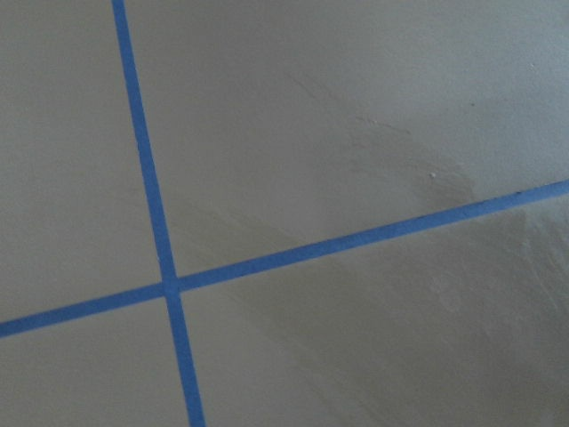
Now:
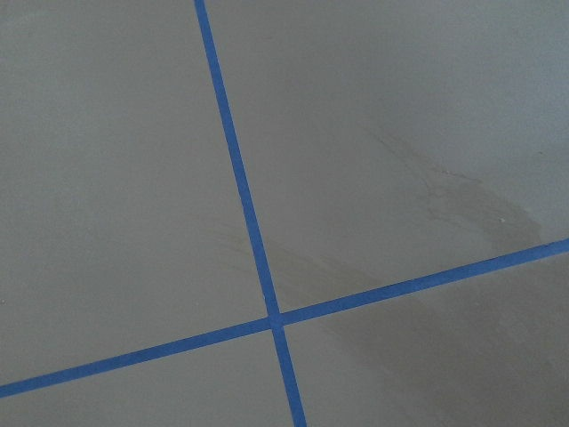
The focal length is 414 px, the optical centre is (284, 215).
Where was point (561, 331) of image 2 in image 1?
[497, 296]
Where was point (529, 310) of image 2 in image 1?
[462, 273]
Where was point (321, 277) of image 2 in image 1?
[228, 235]
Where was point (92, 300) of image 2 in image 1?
out of view
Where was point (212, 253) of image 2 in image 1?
[99, 207]
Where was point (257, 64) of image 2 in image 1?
[167, 1]
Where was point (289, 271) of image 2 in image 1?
[190, 229]
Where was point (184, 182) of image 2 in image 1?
[71, 126]
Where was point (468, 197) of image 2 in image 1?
[397, 149]
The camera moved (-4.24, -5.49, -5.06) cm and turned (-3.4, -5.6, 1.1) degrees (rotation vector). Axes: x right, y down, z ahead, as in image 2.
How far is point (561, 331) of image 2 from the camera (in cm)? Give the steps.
In image 1: (497, 296)
Lens distortion: small
Without the rotation = (497, 296) rotated by (3.4, 5.6, -1.1) degrees = (550, 270)
Shift in y = 270 - 331 = -61 px
Pixels from centre = 270 - 215 = 55 px
Depth = (focal length * move down - pixels from centre * move ahead) / shift = (414 * (-5.49) - 55 * (-5.06)) / (-61) = (-2272.86 - (-278.3)) / (-61) = -1994.56 / (-61) = 32.7 cm
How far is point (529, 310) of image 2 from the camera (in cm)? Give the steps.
In image 1: (462, 273)
Lens distortion: small
Without the rotation = (462, 273) rotated by (3.4, 5.6, -1.1) degrees = (512, 246)
Shift in y = 246 - 310 = -64 px
Pixels from centre = 246 - 215 = 31 px
Depth = (focal length * move down - pixels from centre * move ahead) / shift = (414 * (-5.49) - 31 * (-5.06)) / (-64) = (-2272.86 - (-156.86)) / (-64) = -2116 / (-64) = 33.1 cm
